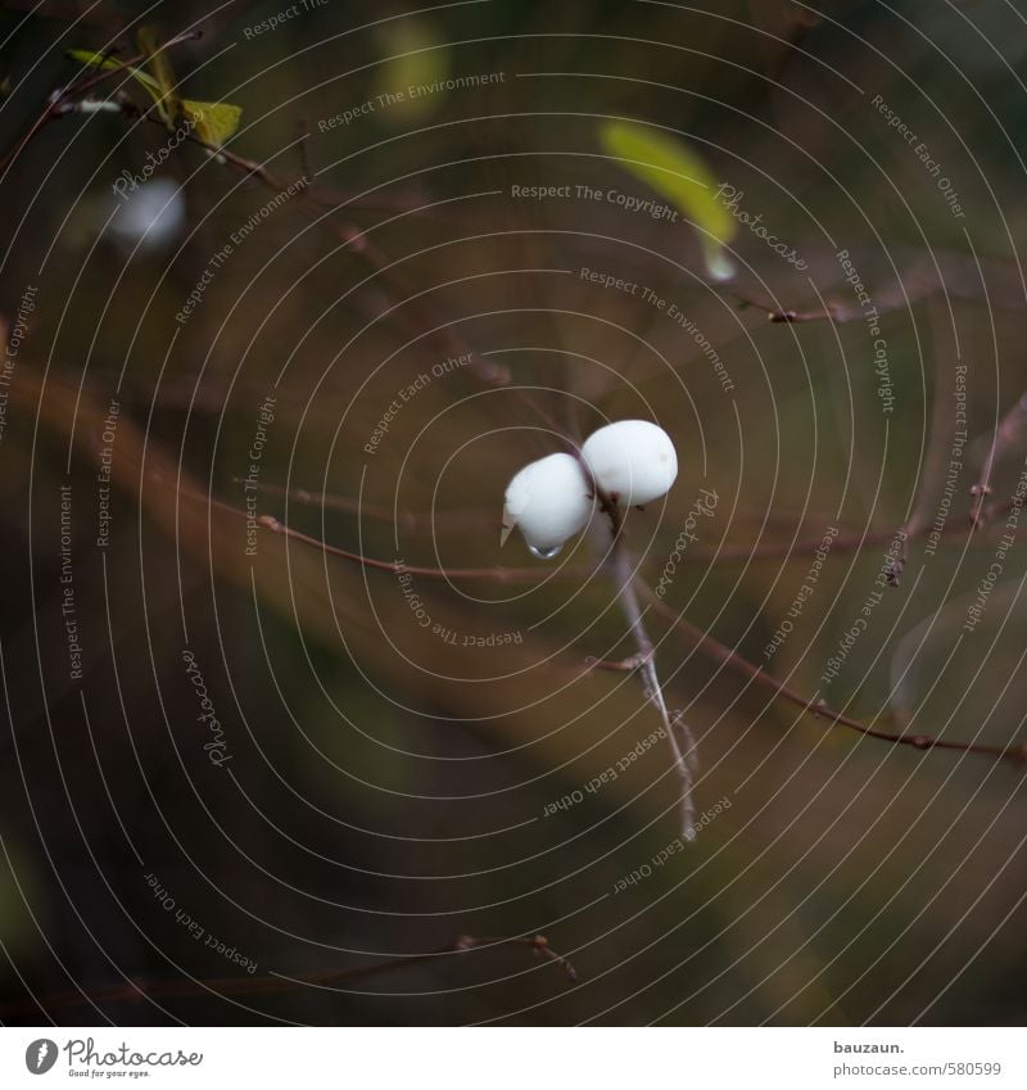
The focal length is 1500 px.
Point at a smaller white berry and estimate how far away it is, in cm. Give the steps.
Location: (547, 503)
Endpoints: (528, 547), (573, 456)
Size in the image = sqrt((573 - 528)^2 + (547 - 456)^2) = 102 px
Real size: about 1.2 cm
Distance from the camera = focal length * real size / size in the image = 1500 * 1.2 / 102 = 17.6 cm
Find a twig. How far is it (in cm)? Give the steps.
Location: (647, 659)
Endpoints: (593, 482), (693, 839)
Size in the image = sqrt((693 - 593)^2 + (839 - 482)^2) = 371 px
Real size: about 5.1 cm
Distance from the camera = focal length * real size / size in the image = 1500 * 5.1 / 371 = 20.6 cm
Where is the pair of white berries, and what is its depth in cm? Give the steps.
Location: (578, 480)
Endpoints: (500, 537), (669, 441)
Size in the image = sqrt((669 - 500)^2 + (537 - 441)^2) = 194 px
Real size: about 2.3 cm
Distance from the camera = focal length * real size / size in the image = 1500 * 2.3 / 194 = 17.8 cm
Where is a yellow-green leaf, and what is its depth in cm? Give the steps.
Location: (675, 184)
Endpoints: (620, 121), (733, 274)
Size in the image = sqrt((733 - 620)^2 + (274 - 121)^2) = 190 px
Real size: about 2.5 cm
Distance from the camera = focal length * real size / size in the image = 1500 * 2.5 / 190 = 19.7 cm
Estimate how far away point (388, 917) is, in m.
0.225
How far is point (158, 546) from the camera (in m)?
0.207
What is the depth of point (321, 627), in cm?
22.1
